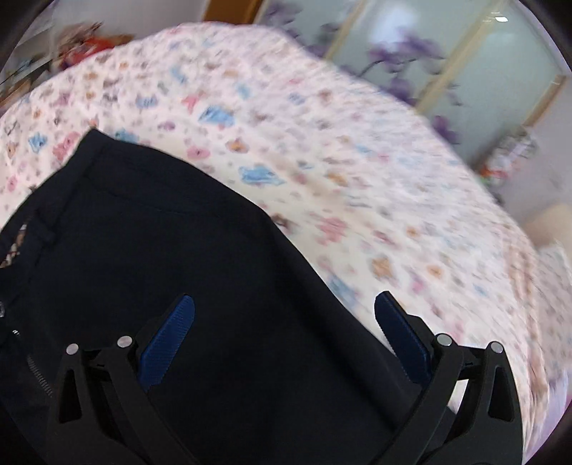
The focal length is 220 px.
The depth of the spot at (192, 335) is one hundred thirty-five millimetres.
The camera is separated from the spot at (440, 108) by one thousand two hundred forty-two millimetres.
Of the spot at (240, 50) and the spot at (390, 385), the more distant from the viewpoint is the spot at (240, 50).
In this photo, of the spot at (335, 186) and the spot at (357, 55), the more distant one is the spot at (357, 55).
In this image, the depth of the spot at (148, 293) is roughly one hundred thirty-five millimetres.
